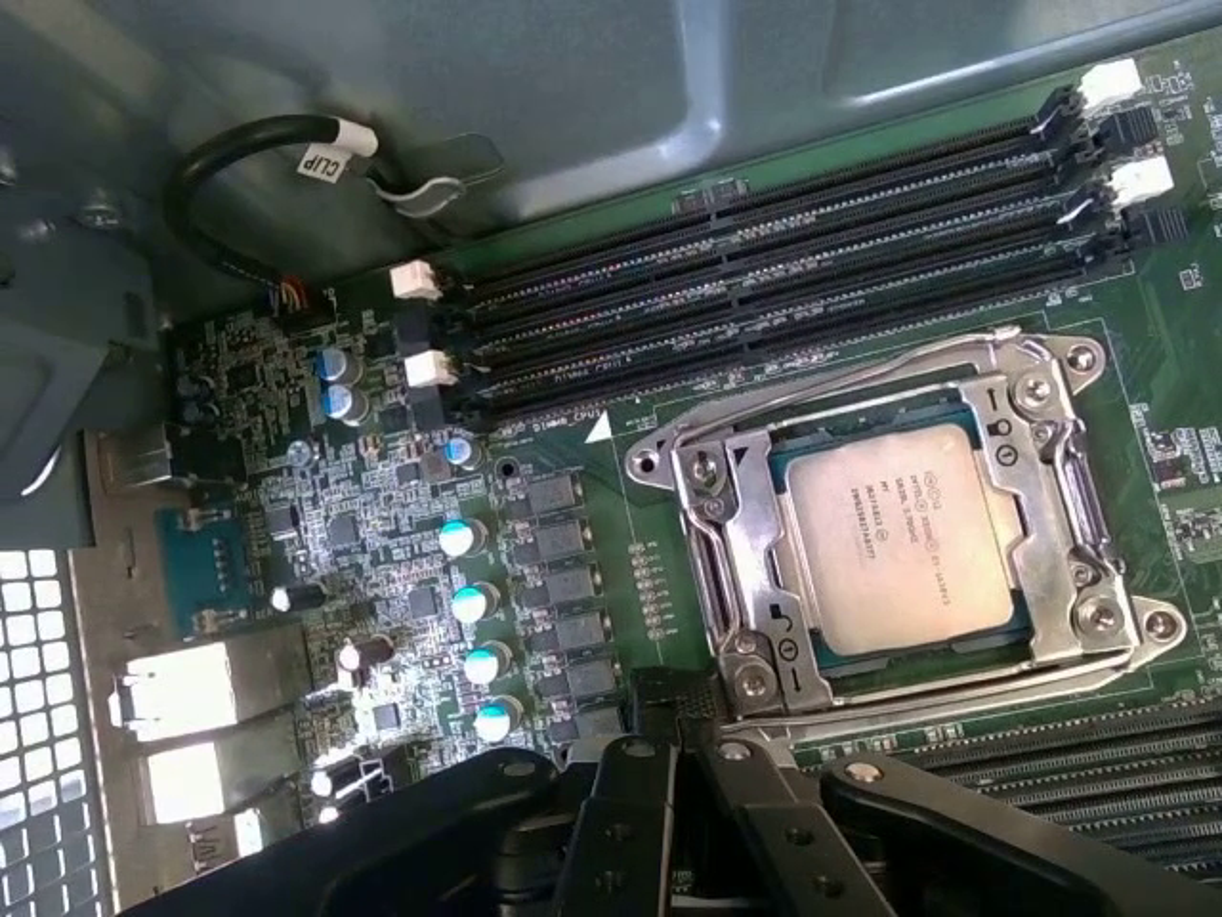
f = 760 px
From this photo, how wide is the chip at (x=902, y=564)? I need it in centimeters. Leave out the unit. 4.2
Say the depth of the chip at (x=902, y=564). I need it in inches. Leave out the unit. 6.0
